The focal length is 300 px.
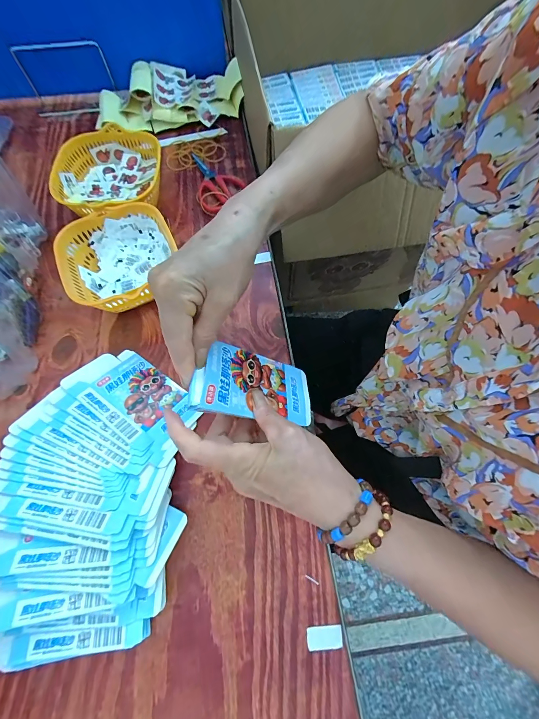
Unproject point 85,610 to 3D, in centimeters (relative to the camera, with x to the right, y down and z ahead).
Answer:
(-16.0, 21.7, 25.8)

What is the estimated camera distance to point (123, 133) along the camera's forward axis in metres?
0.434

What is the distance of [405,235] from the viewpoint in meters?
0.471

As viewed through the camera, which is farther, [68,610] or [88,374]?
[88,374]

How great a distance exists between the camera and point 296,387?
311mm

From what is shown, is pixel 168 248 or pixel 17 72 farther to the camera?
pixel 17 72

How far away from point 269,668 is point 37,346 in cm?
43.4

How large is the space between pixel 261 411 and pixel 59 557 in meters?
0.224

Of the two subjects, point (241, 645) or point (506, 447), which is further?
point (241, 645)

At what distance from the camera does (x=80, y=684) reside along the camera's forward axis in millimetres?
265

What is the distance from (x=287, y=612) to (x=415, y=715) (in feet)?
2.767

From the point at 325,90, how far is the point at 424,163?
0.505m

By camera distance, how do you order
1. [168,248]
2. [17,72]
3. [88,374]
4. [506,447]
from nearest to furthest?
1. [506,447]
2. [88,374]
3. [168,248]
4. [17,72]

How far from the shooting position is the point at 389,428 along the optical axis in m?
0.339

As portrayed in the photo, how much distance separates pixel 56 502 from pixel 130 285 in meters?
0.258

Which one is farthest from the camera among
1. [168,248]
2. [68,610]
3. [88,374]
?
[168,248]

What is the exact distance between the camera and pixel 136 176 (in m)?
0.445

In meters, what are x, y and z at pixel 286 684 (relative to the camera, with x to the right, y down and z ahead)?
(0.015, 0.288, 0.263)

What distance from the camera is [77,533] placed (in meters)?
0.271

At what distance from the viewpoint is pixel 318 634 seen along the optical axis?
0.903 feet

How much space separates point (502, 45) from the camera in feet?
0.620

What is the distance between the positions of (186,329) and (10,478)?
0.816 feet

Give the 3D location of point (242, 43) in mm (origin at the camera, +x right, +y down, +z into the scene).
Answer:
(-47, -553, 519)
